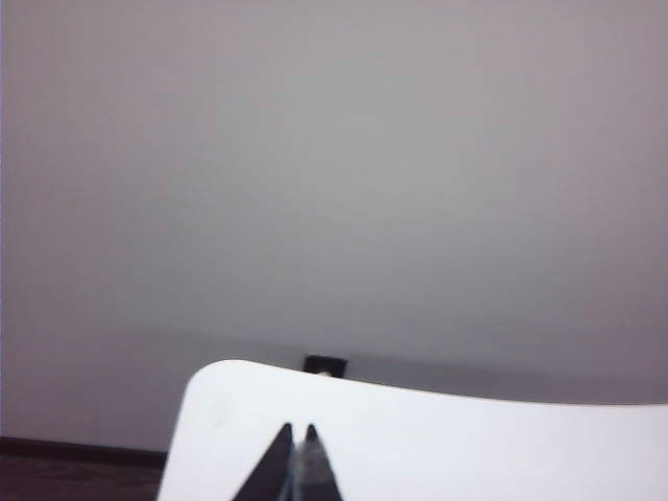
What is the true 3D distance from the point at (101, 195) to the point at (628, 449)?
~81.9 cm
What's the additional depth of the point at (329, 381) compared with the point at (264, 434)?
~7.6 cm
Give me the depth of the point at (247, 303).
~90.1 cm
In this photo, does the point at (411, 482) lie less than 80 cm from the point the shot was taken from?
Yes
